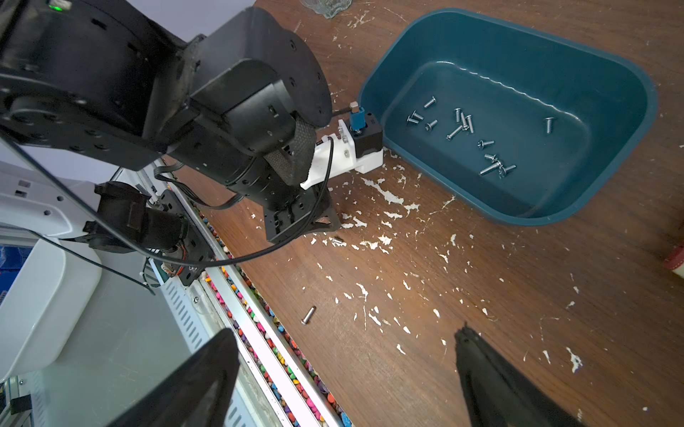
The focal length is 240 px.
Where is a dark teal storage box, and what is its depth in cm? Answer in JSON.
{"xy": [516, 74], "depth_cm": 27.6}
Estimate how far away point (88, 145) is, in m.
0.124
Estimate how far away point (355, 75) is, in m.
0.387
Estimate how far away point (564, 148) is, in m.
0.256
